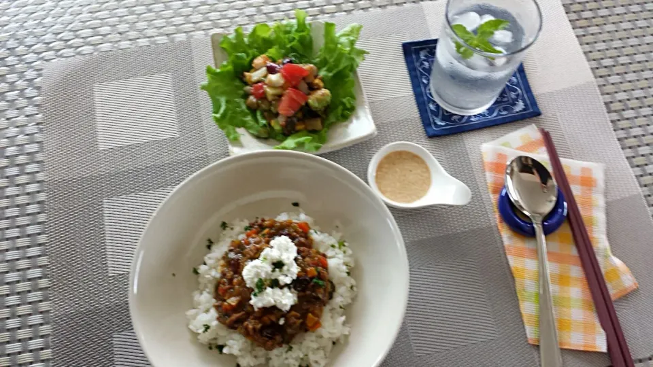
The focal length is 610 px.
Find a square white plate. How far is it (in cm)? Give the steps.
Position in the image: (335, 134)
Edges: (216, 66), (375, 132)
Size in the image = √((375 − 216)² + (132 − 66)²) = 172 px
True size ≈ 14.6 cm
Depth = focal length × true size ÷ size in the image = 610 × 14.6 ÷ 172 = 51.8 cm
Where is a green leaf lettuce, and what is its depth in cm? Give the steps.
Position in the image: (277, 48)
Edges: (209, 96), (366, 52)
Size in the image = √((366 − 209)² + (96 − 52)²) = 163 px
True size ≈ 14.3 cm
Depth = focal length × true size ÷ size in the image = 610 × 14.3 ÷ 163 = 53.5 cm
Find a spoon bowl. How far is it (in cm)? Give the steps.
Position in the image: (438, 179)
Edges: (371, 160), (471, 198)
Size in the image = √((471 − 371)² + (198 − 160)²) = 107 px
True size ≈ 9.0 cm
Depth = focal length × true size ÷ size in the image = 610 × 9.0 ÷ 107 = 51.3 cm
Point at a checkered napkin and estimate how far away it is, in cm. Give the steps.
Position in the image: (558, 247)
Edges: (524, 129), (589, 349)
Size in the image = √((589 − 524)² + (349 − 129)²) = 229 px
True size ≈ 19.0 cm
Depth = focal length × true size ÷ size in the image = 610 × 19.0 ÷ 229 = 50.6 cm
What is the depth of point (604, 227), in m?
0.521
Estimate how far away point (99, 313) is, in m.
0.484
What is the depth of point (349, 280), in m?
0.451
